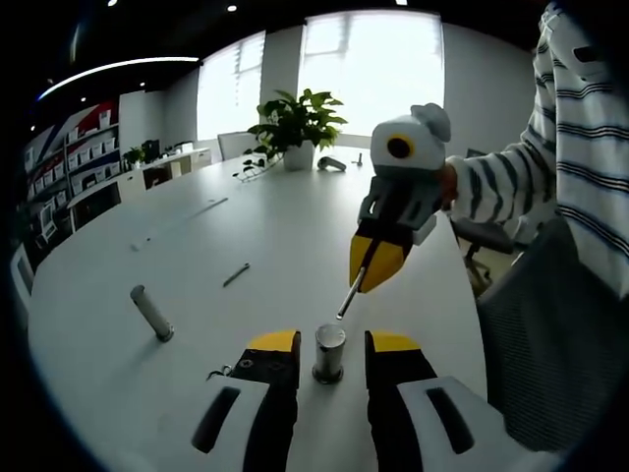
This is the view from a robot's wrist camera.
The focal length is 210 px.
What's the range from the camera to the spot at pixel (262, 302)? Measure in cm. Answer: ~22.4 cm
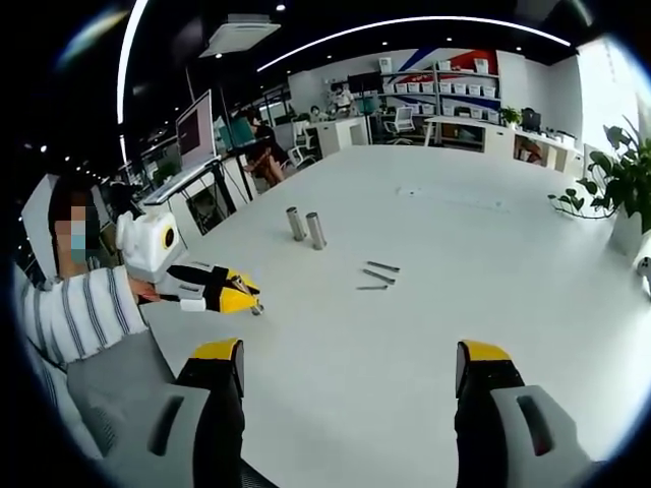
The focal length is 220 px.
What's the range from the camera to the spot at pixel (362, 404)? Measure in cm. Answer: ~16.8 cm
